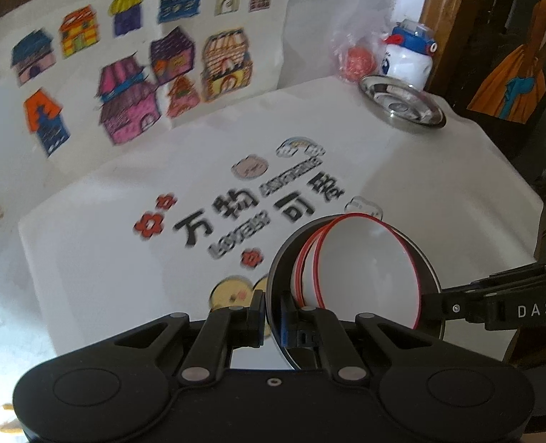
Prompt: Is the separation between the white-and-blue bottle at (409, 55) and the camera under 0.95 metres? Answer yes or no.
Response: yes

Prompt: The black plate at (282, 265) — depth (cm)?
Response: about 14.8 centimetres

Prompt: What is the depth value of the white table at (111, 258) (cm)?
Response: about 21.8 centimetres

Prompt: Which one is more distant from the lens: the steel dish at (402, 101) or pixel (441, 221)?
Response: the steel dish at (402, 101)

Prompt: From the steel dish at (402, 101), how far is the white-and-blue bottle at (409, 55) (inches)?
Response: about 4.1 inches

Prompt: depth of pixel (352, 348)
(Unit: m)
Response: about 0.070 metres

